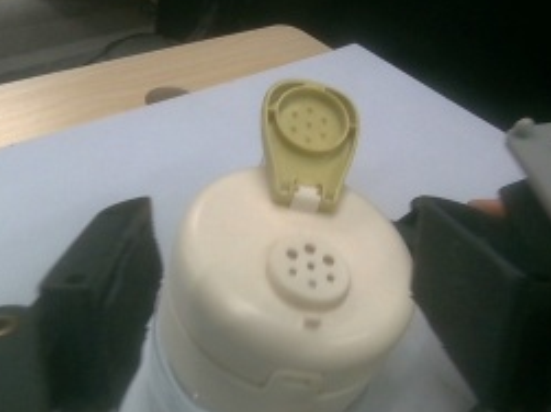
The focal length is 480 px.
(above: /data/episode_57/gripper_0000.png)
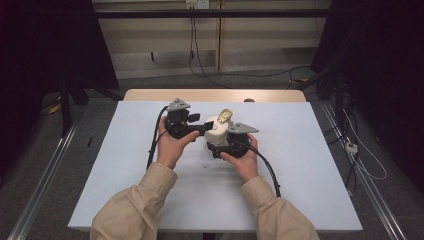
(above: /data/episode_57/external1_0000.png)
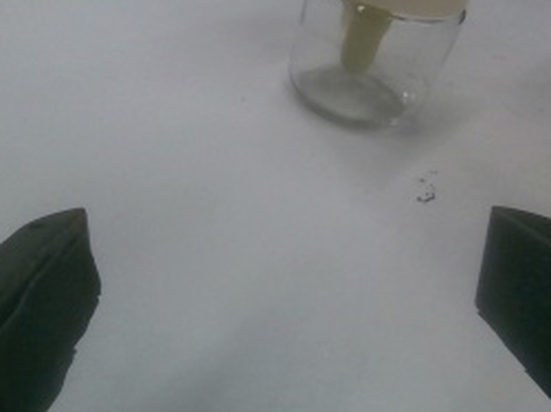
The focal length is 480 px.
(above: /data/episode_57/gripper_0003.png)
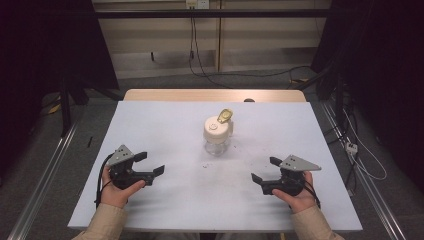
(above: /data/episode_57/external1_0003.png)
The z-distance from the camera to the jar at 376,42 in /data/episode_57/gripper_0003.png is 0.240 m.
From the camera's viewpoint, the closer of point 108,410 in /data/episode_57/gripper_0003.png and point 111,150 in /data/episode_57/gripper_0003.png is point 108,410 in /data/episode_57/gripper_0003.png.
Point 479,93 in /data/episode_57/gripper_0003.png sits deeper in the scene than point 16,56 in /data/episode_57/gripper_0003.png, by 0.077 m.
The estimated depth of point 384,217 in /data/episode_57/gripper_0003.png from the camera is 0.229 m.
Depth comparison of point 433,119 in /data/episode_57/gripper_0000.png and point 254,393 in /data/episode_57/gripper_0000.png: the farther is point 433,119 in /data/episode_57/gripper_0000.png.
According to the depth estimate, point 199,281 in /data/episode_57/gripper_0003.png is 0.181 m from the camera.
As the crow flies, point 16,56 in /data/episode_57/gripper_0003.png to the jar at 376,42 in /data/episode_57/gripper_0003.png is 0.203 m.
